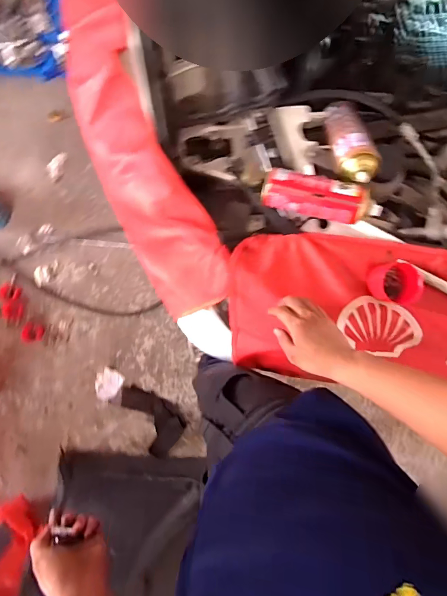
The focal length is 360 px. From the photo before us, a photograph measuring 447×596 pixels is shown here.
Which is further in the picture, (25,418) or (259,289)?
(25,418)

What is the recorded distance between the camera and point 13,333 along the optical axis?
4.671 ft

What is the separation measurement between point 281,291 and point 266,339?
0.322 ft

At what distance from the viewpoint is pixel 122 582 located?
3.958ft

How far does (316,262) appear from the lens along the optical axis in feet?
2.06

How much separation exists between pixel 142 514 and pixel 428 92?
148.6 cm

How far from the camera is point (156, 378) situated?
1.46 metres

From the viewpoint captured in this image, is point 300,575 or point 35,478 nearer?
point 300,575

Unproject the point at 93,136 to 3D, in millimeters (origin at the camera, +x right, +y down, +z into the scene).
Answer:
(-263, -328, 697)

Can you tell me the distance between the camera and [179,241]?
701 millimetres

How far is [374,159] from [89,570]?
2.266 feet

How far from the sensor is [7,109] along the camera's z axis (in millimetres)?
1486

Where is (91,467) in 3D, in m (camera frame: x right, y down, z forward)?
(-0.496, 0.628, 1.400)

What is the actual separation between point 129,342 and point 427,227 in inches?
45.33

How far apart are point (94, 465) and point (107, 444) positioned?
0.08 m

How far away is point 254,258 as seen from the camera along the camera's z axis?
2.095 feet

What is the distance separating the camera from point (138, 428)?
1.45 m

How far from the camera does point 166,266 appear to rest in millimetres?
815

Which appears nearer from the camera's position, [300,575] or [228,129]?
[300,575]

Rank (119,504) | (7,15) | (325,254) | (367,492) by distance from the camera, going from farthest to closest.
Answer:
(7,15)
(119,504)
(325,254)
(367,492)

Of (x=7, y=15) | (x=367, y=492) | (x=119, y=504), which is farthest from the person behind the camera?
(x=7, y=15)

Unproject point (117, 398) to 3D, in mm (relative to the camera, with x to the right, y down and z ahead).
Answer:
(-424, 394, 1464)

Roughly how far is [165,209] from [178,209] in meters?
0.03
